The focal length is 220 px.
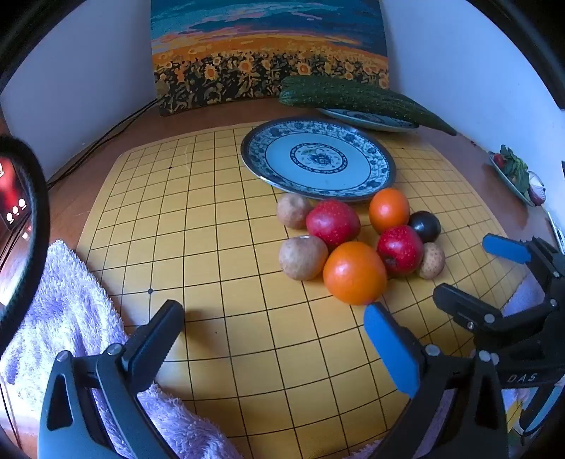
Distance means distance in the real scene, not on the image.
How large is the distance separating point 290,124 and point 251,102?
6.10 inches

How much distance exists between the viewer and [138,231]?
0.149m

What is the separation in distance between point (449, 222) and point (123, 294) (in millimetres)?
278

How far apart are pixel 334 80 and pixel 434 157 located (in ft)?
0.655

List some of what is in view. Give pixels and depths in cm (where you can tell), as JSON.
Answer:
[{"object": "dark plum", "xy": [424, 226], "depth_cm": 12.4}, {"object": "purple towel", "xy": [63, 317]}, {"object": "sunflower painting", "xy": [268, 53]}, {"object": "empty blue-patterned plate", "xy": [317, 159], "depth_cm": 19.6}, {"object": "yellow grid board", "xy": [211, 247], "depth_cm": 14.1}]

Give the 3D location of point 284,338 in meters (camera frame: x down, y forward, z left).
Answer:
(0.052, 0.106, -0.006)

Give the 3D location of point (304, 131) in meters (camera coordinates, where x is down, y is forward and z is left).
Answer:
(-0.128, 0.229, -0.036)

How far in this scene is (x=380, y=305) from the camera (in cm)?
9.7

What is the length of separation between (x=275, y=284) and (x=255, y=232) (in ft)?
0.136

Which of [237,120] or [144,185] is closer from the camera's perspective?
[144,185]

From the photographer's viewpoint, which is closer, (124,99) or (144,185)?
(144,185)

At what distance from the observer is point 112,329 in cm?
9.2

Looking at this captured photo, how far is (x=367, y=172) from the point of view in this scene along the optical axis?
0.608 feet

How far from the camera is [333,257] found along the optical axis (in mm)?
106

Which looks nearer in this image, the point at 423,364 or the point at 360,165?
the point at 423,364

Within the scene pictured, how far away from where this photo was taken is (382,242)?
118mm

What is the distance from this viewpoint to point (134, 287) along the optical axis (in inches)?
4.77

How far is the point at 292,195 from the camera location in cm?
13.8
